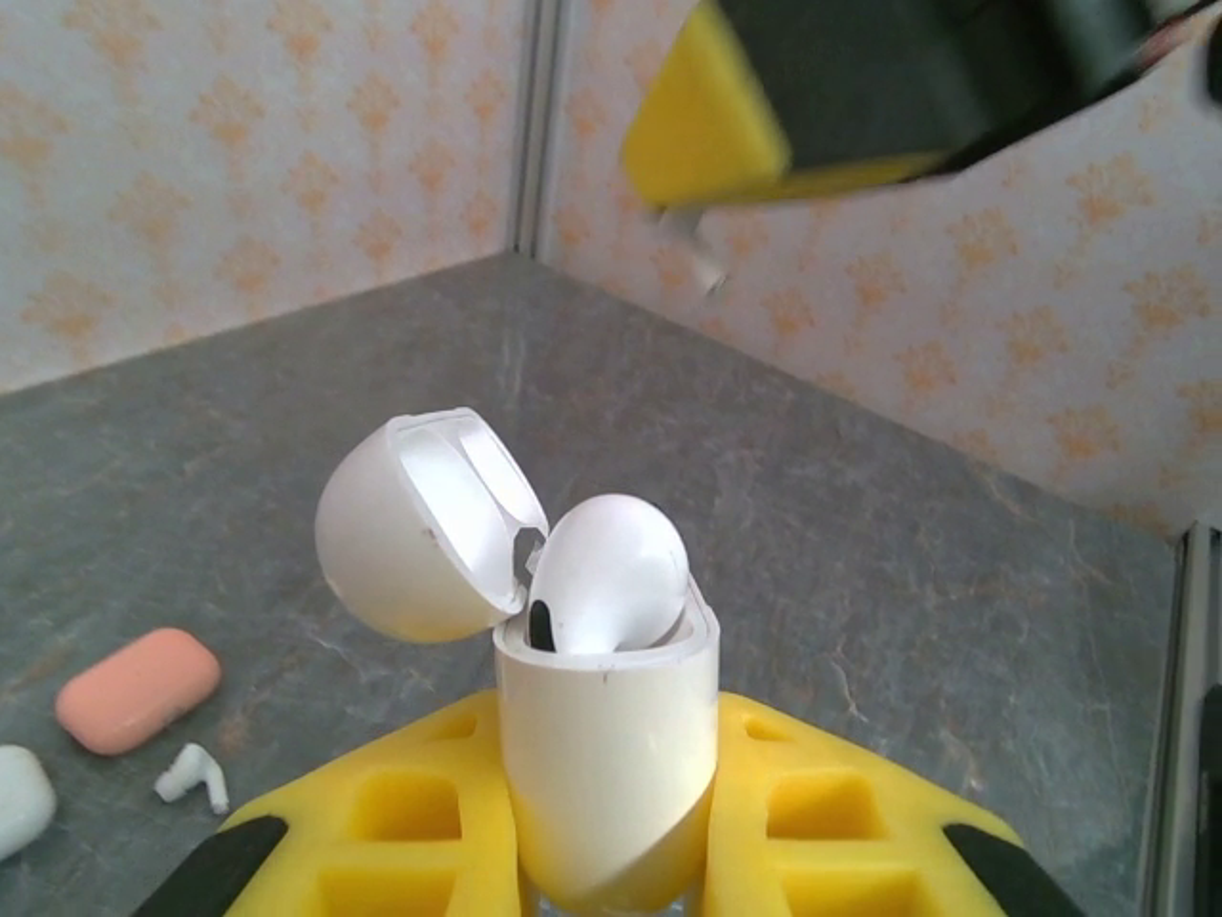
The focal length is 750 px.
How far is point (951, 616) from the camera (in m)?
0.475
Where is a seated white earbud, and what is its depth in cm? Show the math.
Position in the image: (608, 583)
Edges: (535, 575), (688, 575)
Size in the image = 688 - 535 = 153 px
Real size ≈ 1.4 cm
Distance = focal length × real size / size in the image = 750 × 1.4 / 153 = 6.9 cm
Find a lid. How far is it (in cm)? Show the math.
Position in the image: (426, 505)
Edges: (366, 439), (490, 625)
Size in the image = √((490 - 366)² + (625 - 439)²) = 224 px
Real size ≈ 1.9 cm
Distance = focal length × real size / size in the image = 750 × 1.9 / 224 = 6.4 cm
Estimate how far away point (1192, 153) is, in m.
0.528
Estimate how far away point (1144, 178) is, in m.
0.548
